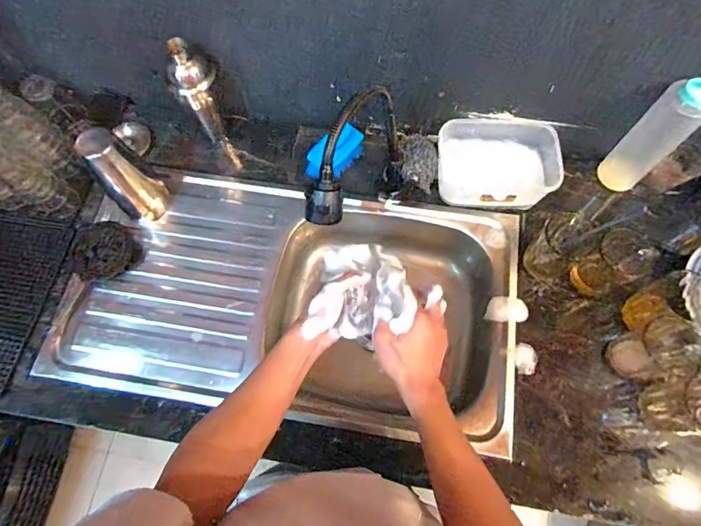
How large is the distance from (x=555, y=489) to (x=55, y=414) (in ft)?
2.473

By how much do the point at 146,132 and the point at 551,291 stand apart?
80.0cm

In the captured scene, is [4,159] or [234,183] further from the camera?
[234,183]

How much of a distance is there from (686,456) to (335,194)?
626 millimetres

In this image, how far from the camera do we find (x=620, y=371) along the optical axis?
664mm

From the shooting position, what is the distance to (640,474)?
0.608 m

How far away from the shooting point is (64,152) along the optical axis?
2.431 ft

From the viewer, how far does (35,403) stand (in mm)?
671

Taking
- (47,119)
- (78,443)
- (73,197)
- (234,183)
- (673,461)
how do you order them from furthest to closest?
(78,443), (234,183), (73,197), (47,119), (673,461)

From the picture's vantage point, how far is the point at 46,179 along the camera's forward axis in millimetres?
730

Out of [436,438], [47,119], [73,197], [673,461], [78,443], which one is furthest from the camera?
[78,443]

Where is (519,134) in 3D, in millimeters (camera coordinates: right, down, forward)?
(300, -228, 765)

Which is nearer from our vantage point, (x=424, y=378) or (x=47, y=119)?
(x=424, y=378)

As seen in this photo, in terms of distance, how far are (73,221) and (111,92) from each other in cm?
25.5

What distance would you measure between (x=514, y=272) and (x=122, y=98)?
2.601 ft

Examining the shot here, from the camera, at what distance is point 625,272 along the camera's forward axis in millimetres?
686

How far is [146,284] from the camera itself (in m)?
0.750

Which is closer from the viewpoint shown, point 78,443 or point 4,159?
point 4,159

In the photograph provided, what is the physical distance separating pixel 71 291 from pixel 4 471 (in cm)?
83.4

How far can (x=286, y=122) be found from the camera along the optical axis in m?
0.829

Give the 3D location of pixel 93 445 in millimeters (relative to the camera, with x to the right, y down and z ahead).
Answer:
(-852, 605, 1421)

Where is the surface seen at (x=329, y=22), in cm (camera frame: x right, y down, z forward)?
(-3.6, -40.8, 72.7)

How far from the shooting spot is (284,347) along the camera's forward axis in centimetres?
51.8
